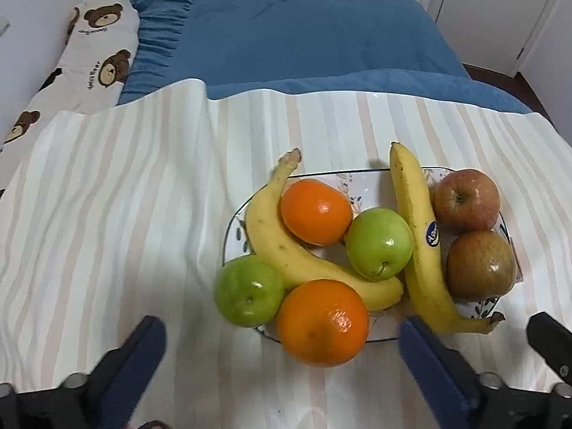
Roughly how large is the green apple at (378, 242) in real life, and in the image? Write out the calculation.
Physical span ≈ 5.4 cm
Endpoints: (356, 217), (401, 270)
Apparent span = sqrt((401 - 356)^2 + (270 - 217)^2) = 70 px
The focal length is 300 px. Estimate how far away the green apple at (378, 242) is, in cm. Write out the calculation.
Depth = focal length * physical span / apparent span = 300 * 5.4 / 70 = 23.1 cm
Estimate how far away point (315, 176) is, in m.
0.28
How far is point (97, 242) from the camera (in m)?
0.26
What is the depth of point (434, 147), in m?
0.30
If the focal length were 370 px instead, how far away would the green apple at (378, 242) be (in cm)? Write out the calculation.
Depth = focal length * physical span / apparent span = 370 * 5.4 / 70 = 28.5 cm
